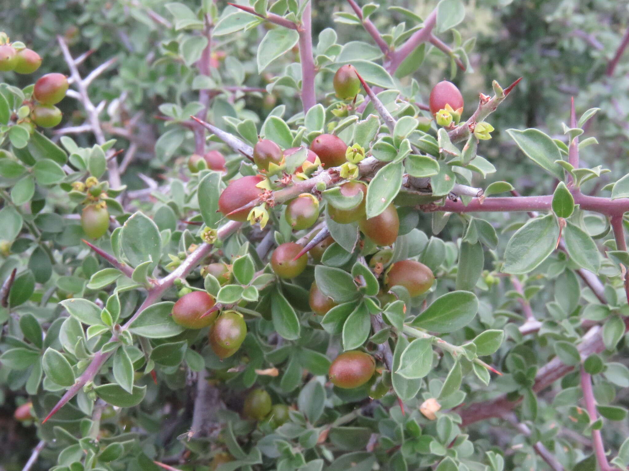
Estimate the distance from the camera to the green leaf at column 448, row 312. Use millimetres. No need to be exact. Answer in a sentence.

It's 233 mm away.

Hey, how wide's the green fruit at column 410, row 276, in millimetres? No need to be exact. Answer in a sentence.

It measures about 10 mm.

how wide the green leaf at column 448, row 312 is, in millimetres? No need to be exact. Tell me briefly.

Around 11 mm, I'd say.

